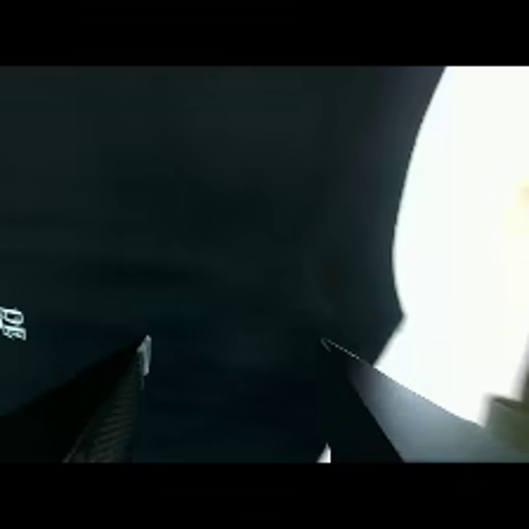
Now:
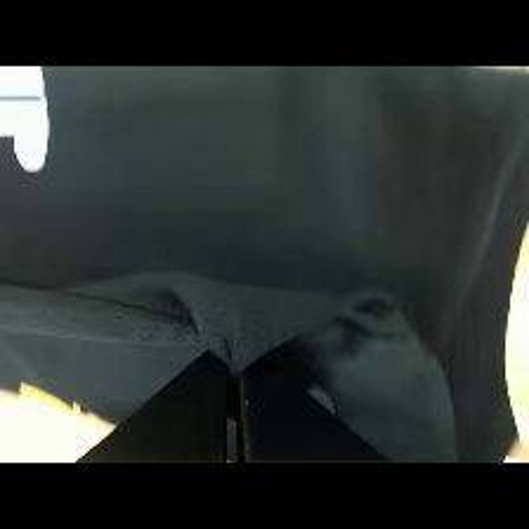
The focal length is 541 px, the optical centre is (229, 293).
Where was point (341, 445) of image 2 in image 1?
on the gripper
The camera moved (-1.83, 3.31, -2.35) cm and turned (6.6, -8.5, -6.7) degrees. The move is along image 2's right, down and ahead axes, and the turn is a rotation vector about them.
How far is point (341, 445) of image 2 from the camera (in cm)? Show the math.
In image 1: it moves with the camera, so can't triangulate
Depth ≈ 14.6 cm
